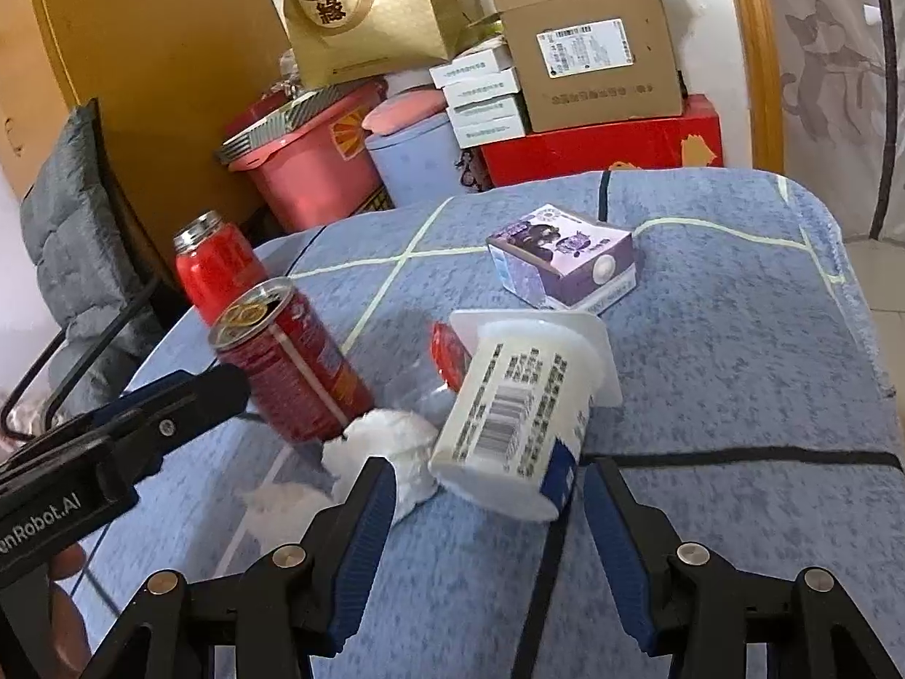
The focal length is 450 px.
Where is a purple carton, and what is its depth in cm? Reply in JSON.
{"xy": [556, 257], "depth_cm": 22.0}
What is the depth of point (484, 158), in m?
0.702
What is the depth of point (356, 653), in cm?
13.7
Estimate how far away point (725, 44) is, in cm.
55.0
